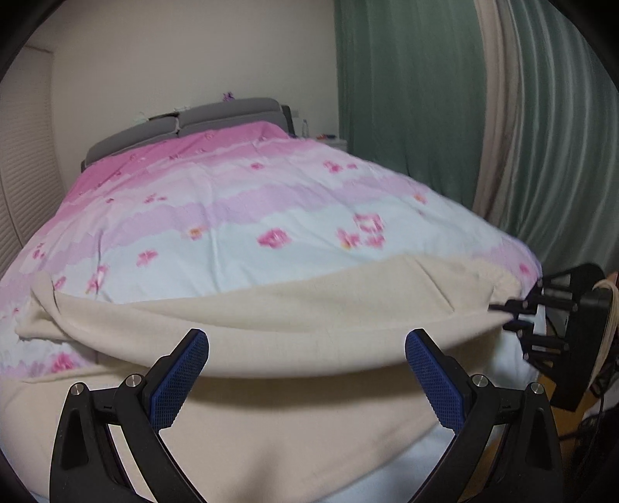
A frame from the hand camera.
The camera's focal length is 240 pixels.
Question: What distance is there between the surface at (207, 134) and the surface at (301, 177) (centimetres)?
Answer: 111.3 cm.

Question: So which is further, the surface at (325, 248) or the surface at (207, 134)?
Answer: The surface at (207, 134).

Question: Which is closest to the camera between the surface at (301, 177) and the surface at (335, 94)?
Answer: The surface at (301, 177).

Question: Which object, the surface at (361, 417) or the surface at (262, 94), has more distance to the camera?
Answer: The surface at (262, 94).

Question: What distance separates the surface at (430, 304) from the camera (centimetres)?
Answer: 27.9 cm.

Question: Measure the surface at (335, 94) to the surface at (262, 94), straight line. In centimetres, please.
Answer: 76.4 cm.

